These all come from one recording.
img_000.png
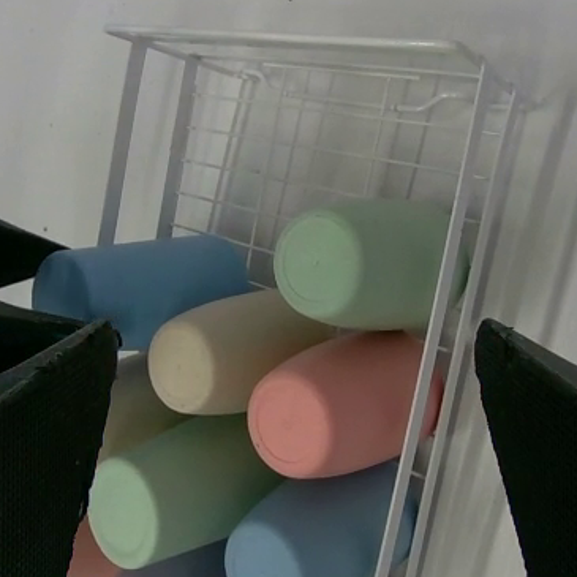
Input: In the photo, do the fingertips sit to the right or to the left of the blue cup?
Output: Right
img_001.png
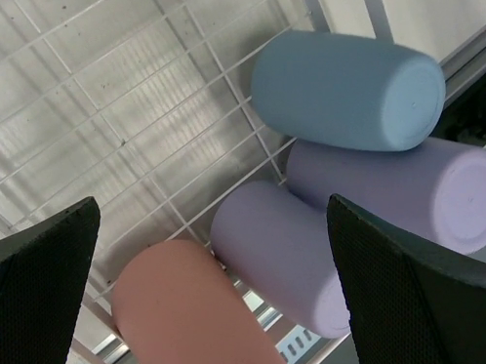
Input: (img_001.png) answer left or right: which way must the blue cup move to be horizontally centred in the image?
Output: Left
